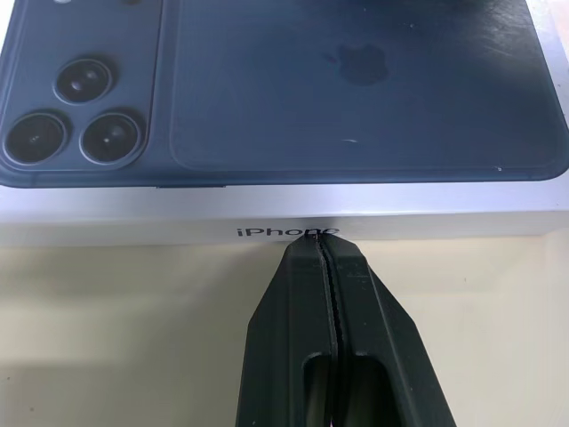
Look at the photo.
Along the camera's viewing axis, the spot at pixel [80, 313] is 10 cm out.
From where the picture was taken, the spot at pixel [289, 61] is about 10 cm away.
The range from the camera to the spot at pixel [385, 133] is 9 cm.
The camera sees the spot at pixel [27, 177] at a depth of 9 cm.
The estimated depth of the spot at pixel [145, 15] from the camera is 10 cm.
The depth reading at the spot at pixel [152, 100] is 9 cm.
